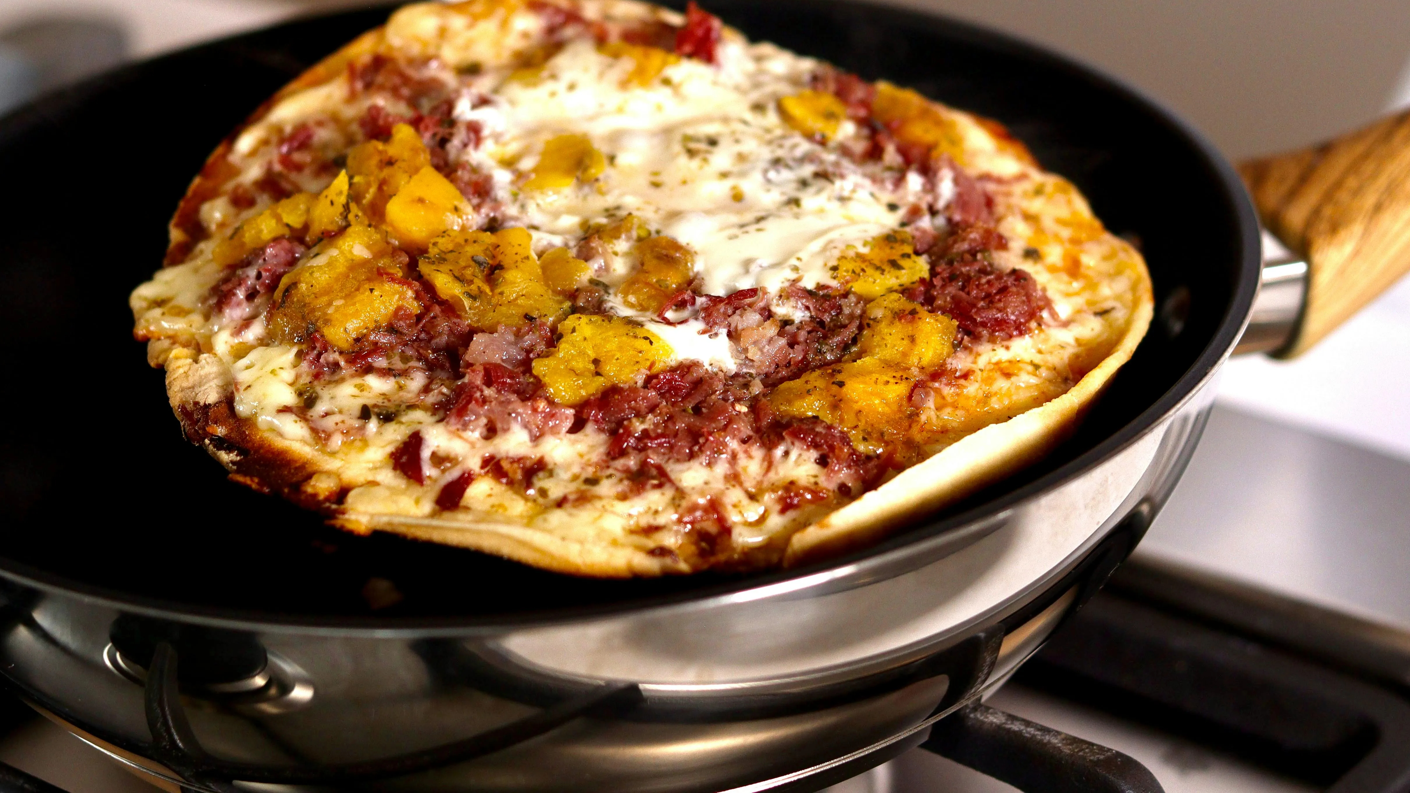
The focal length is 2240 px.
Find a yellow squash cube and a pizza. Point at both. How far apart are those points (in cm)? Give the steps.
Yellow squash cube: at (598, 357), depth ≈ 42.6 cm
Pizza: at (627, 291), depth ≈ 44.1 cm
Offset across the image ≈ 1.4 cm
Depth offset = 44.1 - 42.6 = 1.5 cm
Distance = √(offset across the image² + depth offset²) = √(1.4² + 1.5²) = 2.1 cm
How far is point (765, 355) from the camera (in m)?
0.434
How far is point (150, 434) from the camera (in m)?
0.461
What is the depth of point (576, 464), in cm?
42.0
